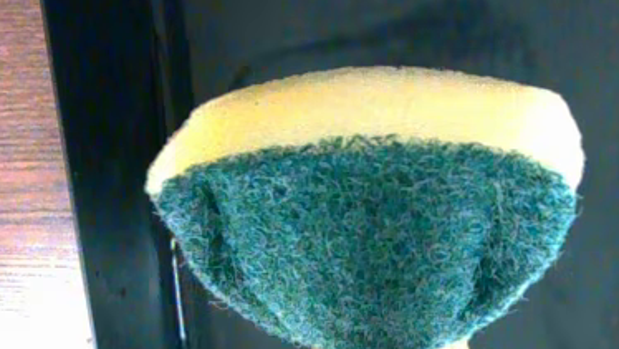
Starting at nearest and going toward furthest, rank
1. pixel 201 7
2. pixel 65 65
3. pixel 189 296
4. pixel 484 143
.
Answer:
1. pixel 484 143
2. pixel 65 65
3. pixel 201 7
4. pixel 189 296

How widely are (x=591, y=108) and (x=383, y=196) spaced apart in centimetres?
11.4

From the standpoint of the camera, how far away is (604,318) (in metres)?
0.159

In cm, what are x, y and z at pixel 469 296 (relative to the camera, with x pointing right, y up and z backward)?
(2.1, -1.6, -6.8)

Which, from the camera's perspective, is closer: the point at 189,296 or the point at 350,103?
the point at 350,103

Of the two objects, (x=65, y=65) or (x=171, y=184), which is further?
(x=65, y=65)

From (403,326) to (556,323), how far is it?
0.120 metres

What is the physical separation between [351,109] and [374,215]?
1.2 centimetres

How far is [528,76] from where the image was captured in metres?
0.148

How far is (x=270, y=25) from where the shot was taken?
0.530ft

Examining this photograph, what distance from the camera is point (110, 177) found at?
0.154 meters

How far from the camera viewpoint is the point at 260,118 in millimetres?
64

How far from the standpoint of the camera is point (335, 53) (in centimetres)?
15.9

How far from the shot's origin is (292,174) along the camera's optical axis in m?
0.062

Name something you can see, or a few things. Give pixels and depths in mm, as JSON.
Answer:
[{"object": "sponge", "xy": [366, 239], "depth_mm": 64}]

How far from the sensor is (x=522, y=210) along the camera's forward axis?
2.38 inches

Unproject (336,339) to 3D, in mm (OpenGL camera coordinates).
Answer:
(4, -22, -72)
